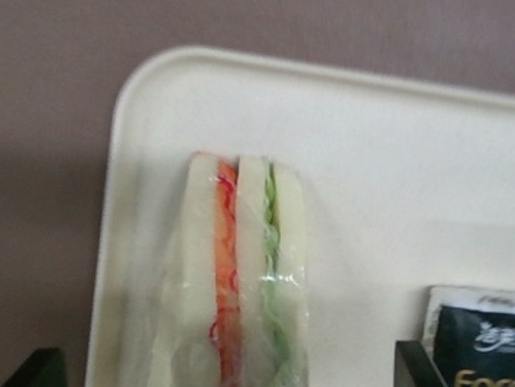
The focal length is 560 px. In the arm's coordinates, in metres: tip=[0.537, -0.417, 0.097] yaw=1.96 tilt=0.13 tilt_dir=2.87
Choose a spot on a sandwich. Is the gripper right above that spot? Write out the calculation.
Sandwich: at (239, 321)
Going straight down, the gripper lands at: (269, 299)
Error right in the picture ≈ -0.011 m
Error up in the picture ≈ -0.006 m
Picture right, in the arm's axes = (cos(yaw), sin(yaw)) = (cos(1.96), sin(1.96)) = (-0.379, 0.925)
Picture up, in the arm's axes = (-sin(yaw), cos(yaw)) = (-0.925, -0.379)
Move = error right × picture right + error up × picture up = -0.011 × (-0.379, 0.925) + (-0.006) × (-0.925, -0.379) = (0.010, -0.008) m
New position = tip + move = (0.537, -0.417) + (0.010, -0.008) = (0.547, -0.425) m
Length of the move = √(0.010² + (-0.008)²) = 0.013 m
Lined up (within 0.02 m)? 0.013 < 0.02, so yes
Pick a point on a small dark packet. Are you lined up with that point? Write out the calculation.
Small dark packet: at (495, 361)
Going straight down, the gripper lands at: (269, 299)
Error right in the picture ≈ 0.098 m
Error up in the picture ≈ -0.039 m
Picture right, in the arm's axes = (cos(yaw), sin(yaw)) = (cos(1.96), sin(1.96)) = (-0.379, 0.925)
Picture up, in the arm's axes = (-sin(yaw), cos(yaw)) = (-0.925, -0.379)
Move = error right × picture right + error up × picture up = 0.098 × (-0.379, 0.925) + (-0.039) × (-0.925, -0.379) = (-0.001, 0.105) m
New position = tip + move = (0.537, -0.417) + (-0.001, 0.105) = (0.536, -0.312) m
Length of the move = √((-0.001)² + 0.105²) = 0.105 m
Lined up (within 0.02 m)? 0.105 ≥ 0.02, so no
